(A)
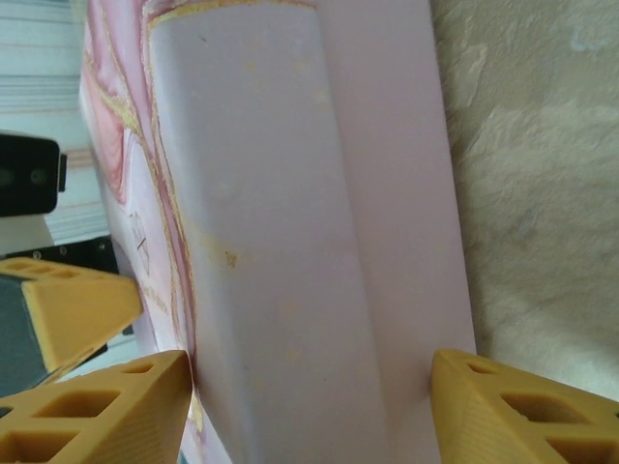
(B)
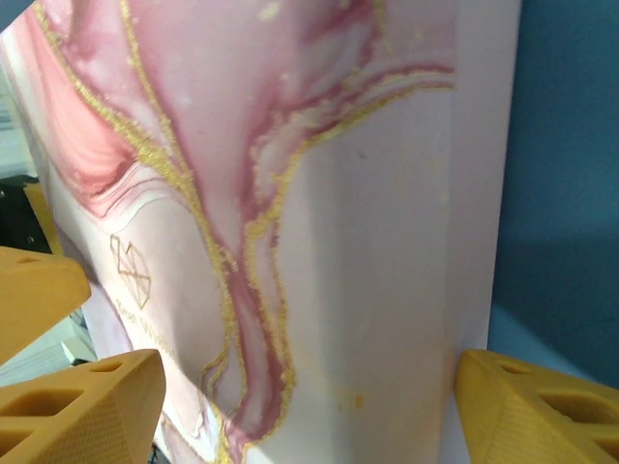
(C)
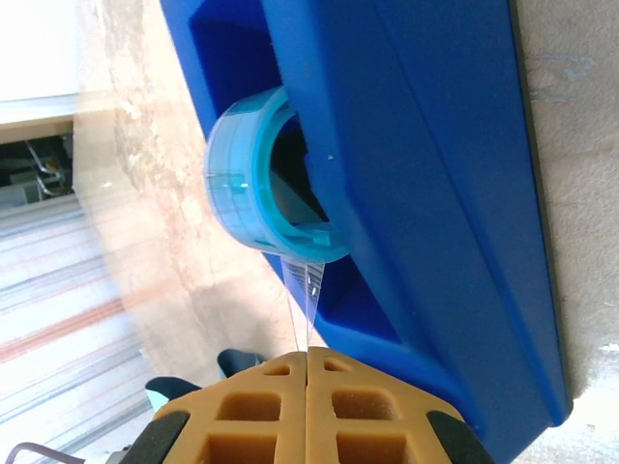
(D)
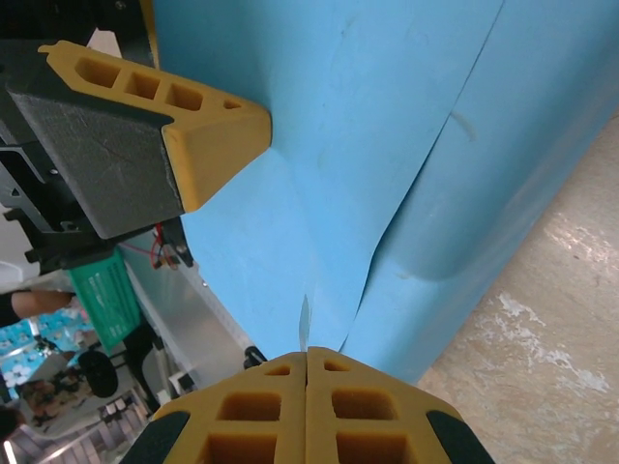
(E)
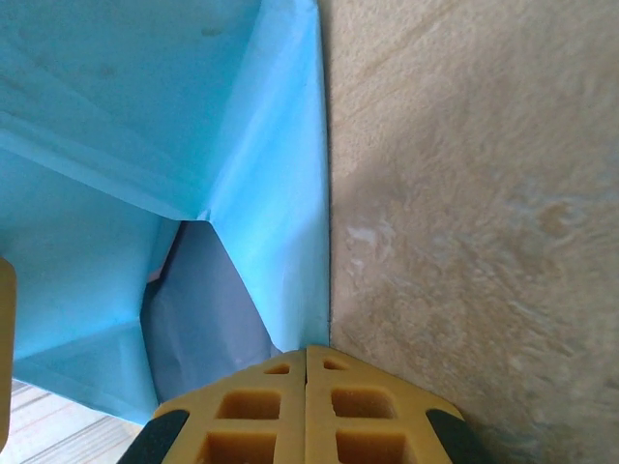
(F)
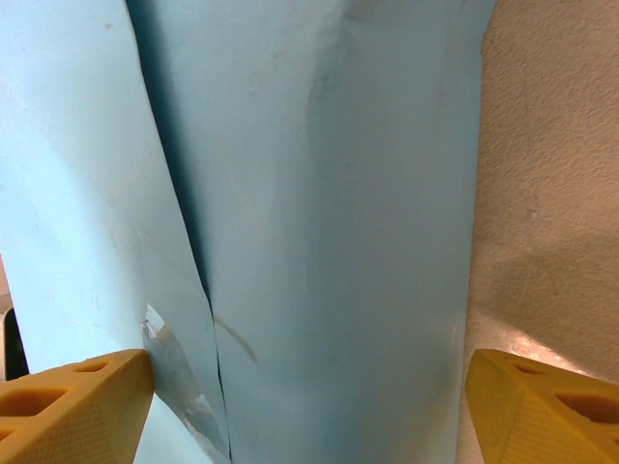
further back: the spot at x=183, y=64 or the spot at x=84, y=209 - the spot at x=84, y=209
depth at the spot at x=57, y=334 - 12 centimeters
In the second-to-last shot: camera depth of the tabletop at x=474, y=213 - 5 centimeters
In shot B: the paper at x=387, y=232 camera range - 6 centimeters
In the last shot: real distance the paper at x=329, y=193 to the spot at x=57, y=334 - 11 centimeters
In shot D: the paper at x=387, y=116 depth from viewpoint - 9 centimeters
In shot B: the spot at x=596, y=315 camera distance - 9 centimeters
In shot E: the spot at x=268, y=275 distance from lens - 10 centimeters
